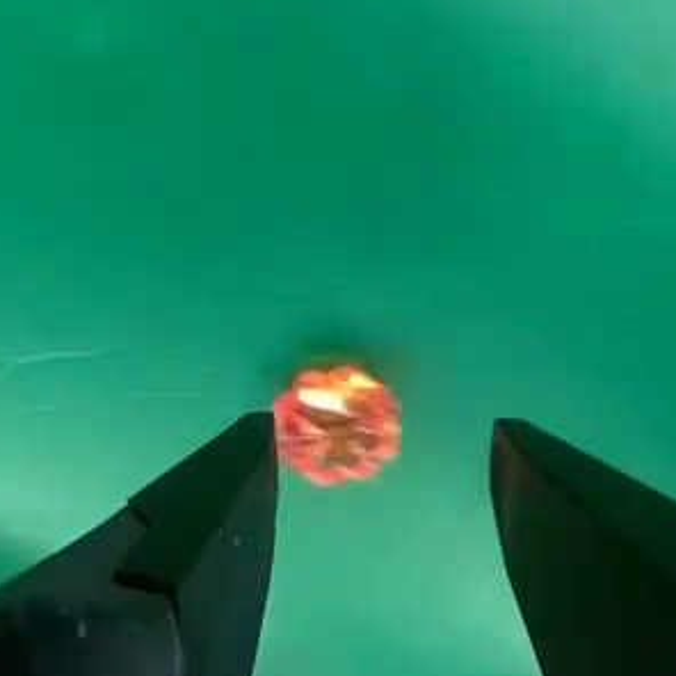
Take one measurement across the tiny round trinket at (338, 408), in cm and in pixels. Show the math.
True size ~ 2.6 cm
Opposite edges: (338, 361), (338, 485)
Size in the image = 485 - 361 = 124 px
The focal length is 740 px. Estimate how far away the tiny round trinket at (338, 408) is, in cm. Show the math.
Distance = focal length * true size / size in the image = 740 * 2.6 / 124 = 15.5 cm
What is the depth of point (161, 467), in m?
0.154
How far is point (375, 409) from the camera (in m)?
0.145
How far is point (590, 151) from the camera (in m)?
0.127
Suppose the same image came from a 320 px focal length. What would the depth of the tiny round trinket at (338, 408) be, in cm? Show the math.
Distance = focal length * true size / size in the image = 320 * 2.6 / 124 = 6.7 cm
